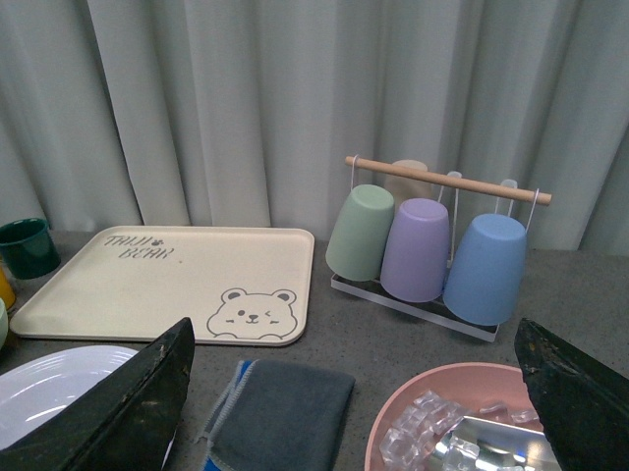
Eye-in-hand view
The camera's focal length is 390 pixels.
What's the camera's distance to the cup rack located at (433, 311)?
(A) 238.0 cm (B) 141.8 cm (C) 50.3 cm (D) 84.5 cm
(C)

The cup rack, left or right of the fingertips, and how much?
(A) 14.4 cm right (B) 14.4 cm left
(A)

